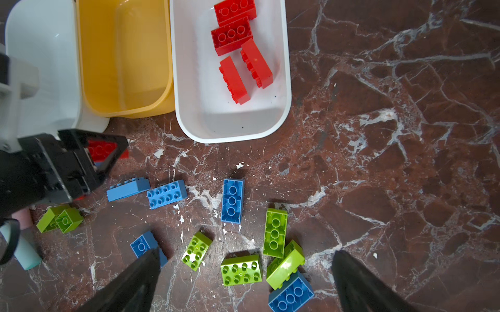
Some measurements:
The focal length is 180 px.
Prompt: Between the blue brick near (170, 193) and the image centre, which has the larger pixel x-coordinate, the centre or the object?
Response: The centre.

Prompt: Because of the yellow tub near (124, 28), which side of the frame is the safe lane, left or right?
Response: Right.

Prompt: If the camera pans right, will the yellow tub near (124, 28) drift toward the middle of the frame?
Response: No.

